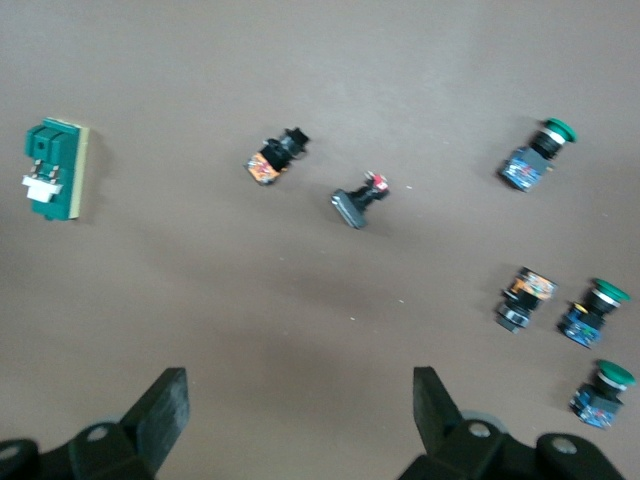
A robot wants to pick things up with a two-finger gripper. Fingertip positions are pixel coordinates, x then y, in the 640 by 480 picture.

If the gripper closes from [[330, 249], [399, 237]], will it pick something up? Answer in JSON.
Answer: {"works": false, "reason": "misses"}

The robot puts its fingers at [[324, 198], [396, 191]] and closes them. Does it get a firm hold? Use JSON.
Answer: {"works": true}

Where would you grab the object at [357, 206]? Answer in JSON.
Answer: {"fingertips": [[349, 179], [378, 212]]}

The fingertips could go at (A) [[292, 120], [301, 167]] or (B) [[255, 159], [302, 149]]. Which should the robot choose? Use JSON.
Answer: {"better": "A", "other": "too_narrow"}

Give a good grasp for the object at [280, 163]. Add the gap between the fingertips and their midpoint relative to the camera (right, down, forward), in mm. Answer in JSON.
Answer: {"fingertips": [[260, 137], [296, 171]], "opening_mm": 58, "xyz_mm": [-52, -104, 463]}

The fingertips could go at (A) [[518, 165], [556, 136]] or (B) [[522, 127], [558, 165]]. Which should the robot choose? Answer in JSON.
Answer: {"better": "B", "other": "too_narrow"}

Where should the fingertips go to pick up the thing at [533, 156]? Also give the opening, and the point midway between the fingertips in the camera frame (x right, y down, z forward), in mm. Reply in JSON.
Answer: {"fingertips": [[513, 138], [549, 172]], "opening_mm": 58, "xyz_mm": [238, -98, 437]}

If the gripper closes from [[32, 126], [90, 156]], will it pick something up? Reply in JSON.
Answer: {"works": true}

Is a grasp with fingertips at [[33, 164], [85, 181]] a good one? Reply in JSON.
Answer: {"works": true}

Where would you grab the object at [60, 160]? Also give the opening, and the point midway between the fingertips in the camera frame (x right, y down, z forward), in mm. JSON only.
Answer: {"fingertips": [[30, 161], [89, 188]], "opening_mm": 82, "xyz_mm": [-333, -85, 486]}

